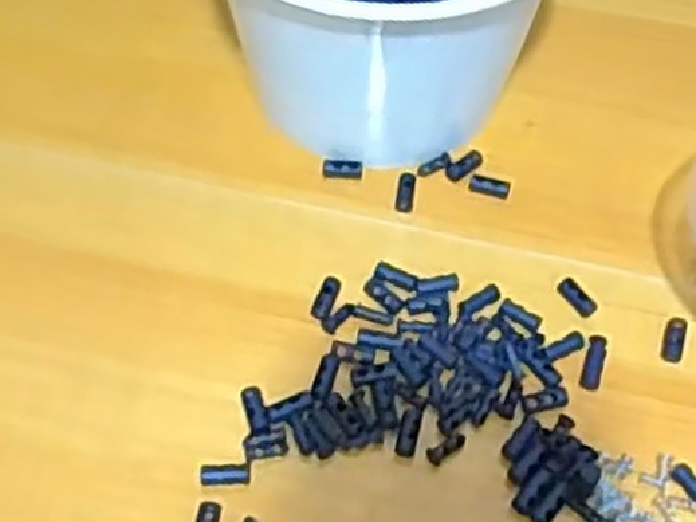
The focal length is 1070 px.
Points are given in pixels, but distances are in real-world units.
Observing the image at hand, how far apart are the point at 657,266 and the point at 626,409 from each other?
3.03 inches

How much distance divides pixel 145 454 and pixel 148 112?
0.188m

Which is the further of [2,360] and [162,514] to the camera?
[2,360]

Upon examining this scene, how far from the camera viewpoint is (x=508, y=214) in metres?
0.478

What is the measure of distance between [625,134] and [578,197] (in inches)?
1.98

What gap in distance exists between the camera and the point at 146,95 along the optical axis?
53.2cm

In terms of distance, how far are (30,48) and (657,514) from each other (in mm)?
380

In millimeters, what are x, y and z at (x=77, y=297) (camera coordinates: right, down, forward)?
(-113, 15, 453)

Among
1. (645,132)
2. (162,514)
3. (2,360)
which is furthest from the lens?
(645,132)

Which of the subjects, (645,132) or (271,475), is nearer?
(271,475)

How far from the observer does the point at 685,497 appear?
15.79 inches

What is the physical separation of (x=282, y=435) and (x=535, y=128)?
0.200 m

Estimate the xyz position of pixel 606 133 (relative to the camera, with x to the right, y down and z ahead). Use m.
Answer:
(0.125, -0.061, 0.512)

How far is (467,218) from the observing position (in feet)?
1.562

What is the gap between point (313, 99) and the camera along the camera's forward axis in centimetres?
48.4

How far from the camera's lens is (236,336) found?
0.440m

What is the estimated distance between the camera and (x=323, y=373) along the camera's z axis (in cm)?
42.8

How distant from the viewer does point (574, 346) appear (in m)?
0.437

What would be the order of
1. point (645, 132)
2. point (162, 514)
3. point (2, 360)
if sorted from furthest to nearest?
point (645, 132)
point (2, 360)
point (162, 514)

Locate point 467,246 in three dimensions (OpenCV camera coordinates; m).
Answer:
(0.052, -0.006, 0.465)

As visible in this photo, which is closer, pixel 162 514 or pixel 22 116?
pixel 162 514

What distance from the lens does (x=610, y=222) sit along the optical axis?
480mm

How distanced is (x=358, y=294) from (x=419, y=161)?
79 mm
